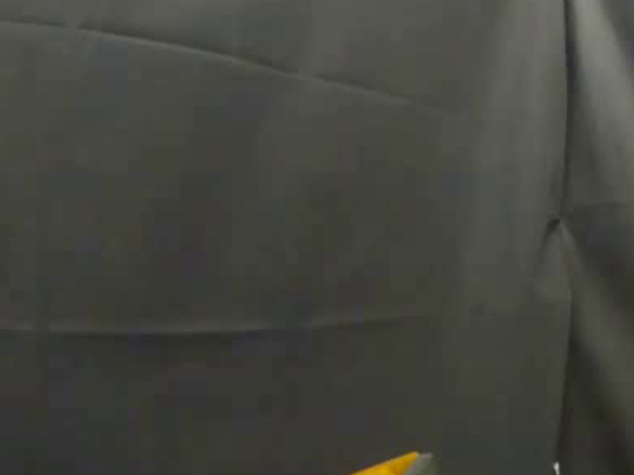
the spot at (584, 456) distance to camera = 0.98 metres
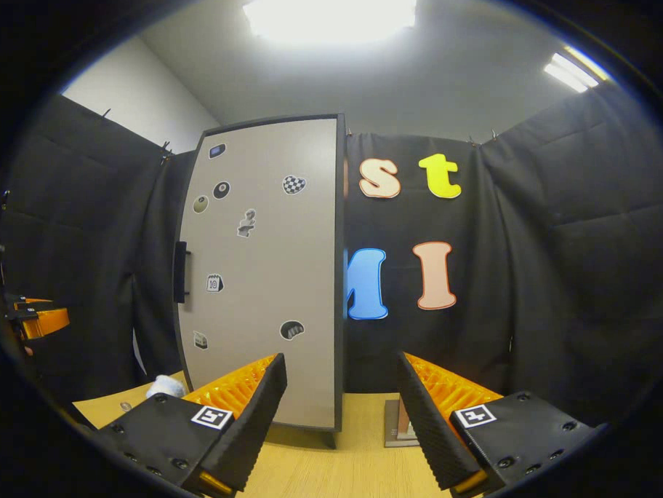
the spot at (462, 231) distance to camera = 0.94 metres
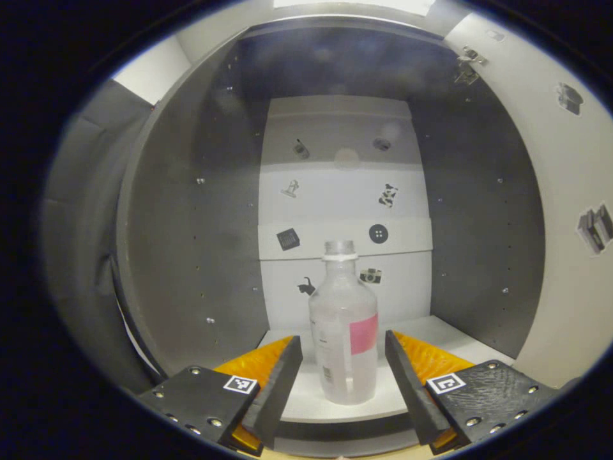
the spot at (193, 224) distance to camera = 0.19 metres
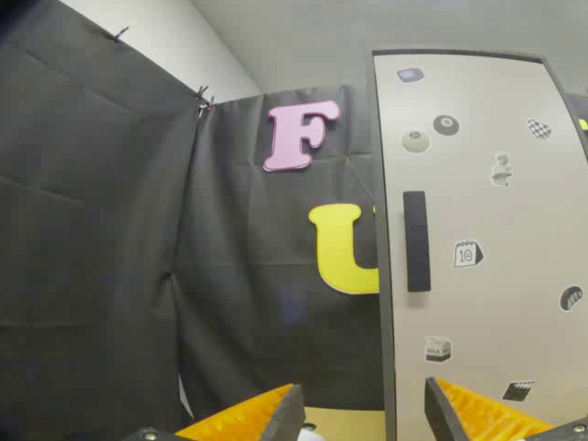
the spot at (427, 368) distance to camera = 0.34 metres
